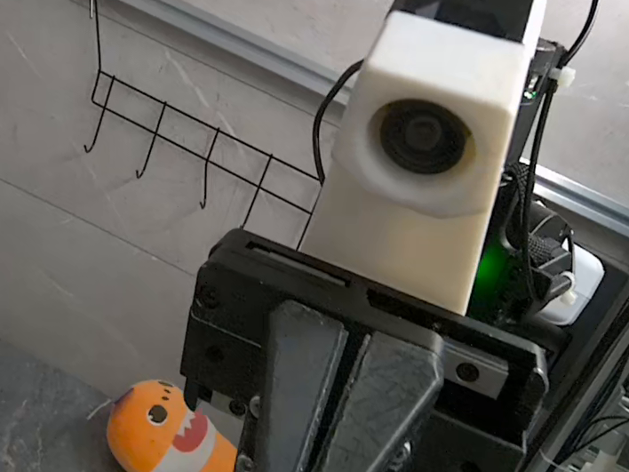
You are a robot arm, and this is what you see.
farther target (pixel <305, 260>, pixel <117, 138>) = pixel <117, 138>
pixel <397, 239> z distance from camera (mm) = 167
d(pixel <305, 260>, pixel <258, 219>) (mm) = 608
viewer distance to pixel <249, 61> (mm) = 739
camera range to pixel <234, 175> (mm) = 774
distance between pixel <234, 175> and pixel <397, 239> (mm) = 626
pixel <258, 219> camera range (mm) = 786
